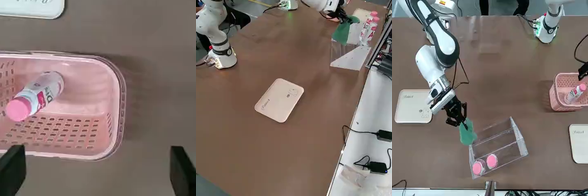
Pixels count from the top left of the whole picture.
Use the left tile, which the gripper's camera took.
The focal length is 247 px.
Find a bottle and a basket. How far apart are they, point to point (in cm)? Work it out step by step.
Bottle: at (36, 97), depth ≈ 45.0 cm
Basket: at (45, 151), depth ≈ 47.1 cm
Difference in the image plane ≈ 10.8 cm
Depth difference = 47.1 − 45.0 = 2.1 cm
Total distance = √(difference in the image plane² + depth difference²) = √(10.8² + 2.1²) = 11.0 cm
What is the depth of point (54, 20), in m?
0.590
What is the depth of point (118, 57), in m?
0.600
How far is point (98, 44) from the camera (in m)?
0.596
